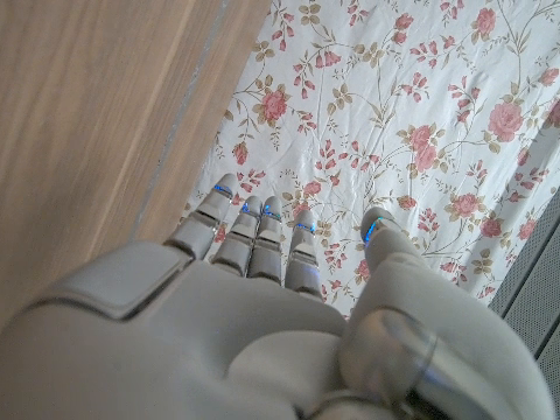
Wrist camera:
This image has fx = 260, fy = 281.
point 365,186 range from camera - 61.6 cm
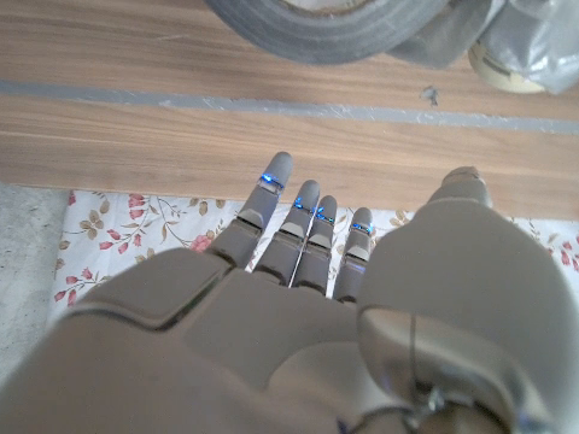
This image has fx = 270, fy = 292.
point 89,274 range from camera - 48.1 cm
